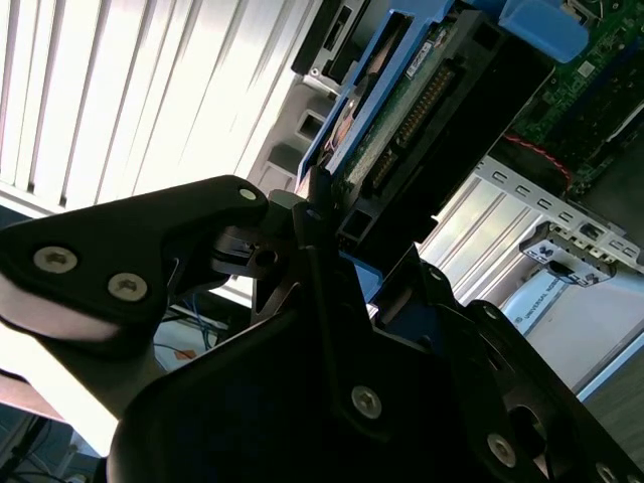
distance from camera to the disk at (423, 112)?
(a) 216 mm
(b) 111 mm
b
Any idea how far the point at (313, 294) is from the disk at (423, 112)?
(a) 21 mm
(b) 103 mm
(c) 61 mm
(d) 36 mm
c
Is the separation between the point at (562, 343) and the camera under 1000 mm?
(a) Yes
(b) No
a
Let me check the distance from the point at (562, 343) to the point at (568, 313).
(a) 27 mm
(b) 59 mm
b
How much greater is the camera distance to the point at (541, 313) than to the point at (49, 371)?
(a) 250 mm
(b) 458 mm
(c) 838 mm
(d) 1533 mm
b
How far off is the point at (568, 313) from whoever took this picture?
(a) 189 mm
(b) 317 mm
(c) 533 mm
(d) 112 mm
c
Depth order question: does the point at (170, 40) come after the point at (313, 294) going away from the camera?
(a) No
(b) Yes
b
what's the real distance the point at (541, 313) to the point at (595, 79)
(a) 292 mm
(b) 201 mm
a
